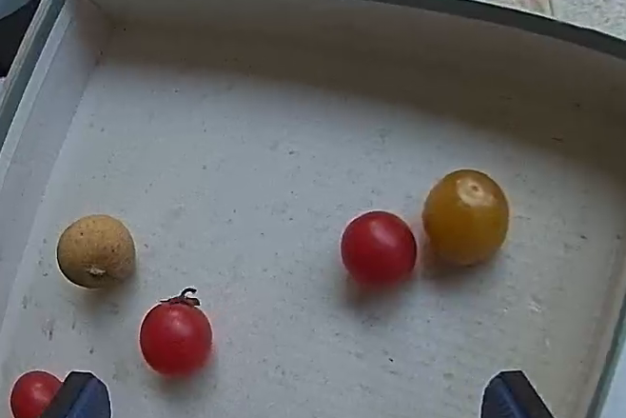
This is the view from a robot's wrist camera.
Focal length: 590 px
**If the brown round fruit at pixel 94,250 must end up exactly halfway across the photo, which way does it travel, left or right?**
right

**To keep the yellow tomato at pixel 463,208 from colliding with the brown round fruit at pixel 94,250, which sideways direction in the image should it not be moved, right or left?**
left

